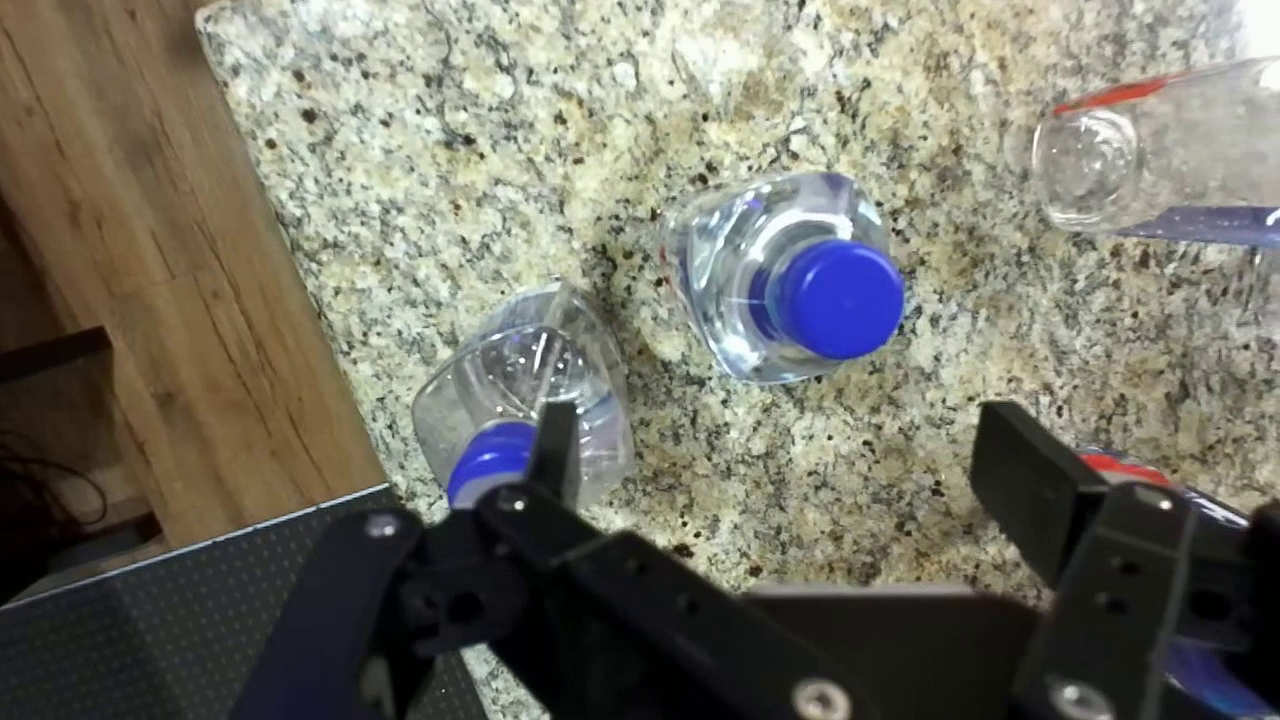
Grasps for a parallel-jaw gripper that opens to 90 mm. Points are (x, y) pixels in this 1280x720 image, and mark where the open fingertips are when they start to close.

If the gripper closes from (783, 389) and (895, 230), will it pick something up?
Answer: Yes

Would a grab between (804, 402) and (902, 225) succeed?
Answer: Yes

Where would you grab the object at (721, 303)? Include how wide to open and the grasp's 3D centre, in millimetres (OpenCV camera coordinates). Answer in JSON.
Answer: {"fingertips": [[671, 236], [934, 322]], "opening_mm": 83, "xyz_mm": [47, -24, 214]}

